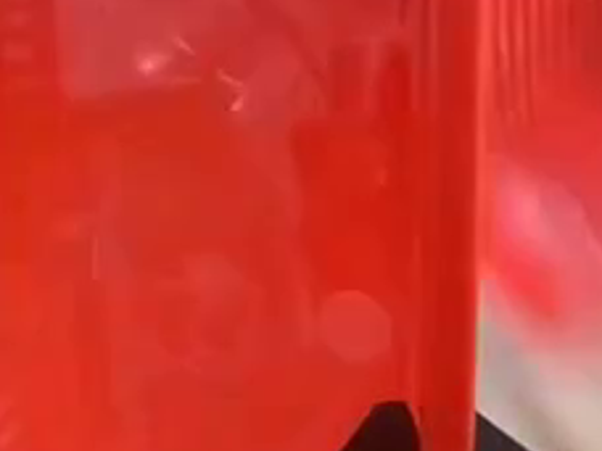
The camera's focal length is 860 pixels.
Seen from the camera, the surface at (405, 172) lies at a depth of 178mm.
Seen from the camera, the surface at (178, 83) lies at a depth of 187mm.
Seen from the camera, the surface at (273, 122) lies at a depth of 183mm.
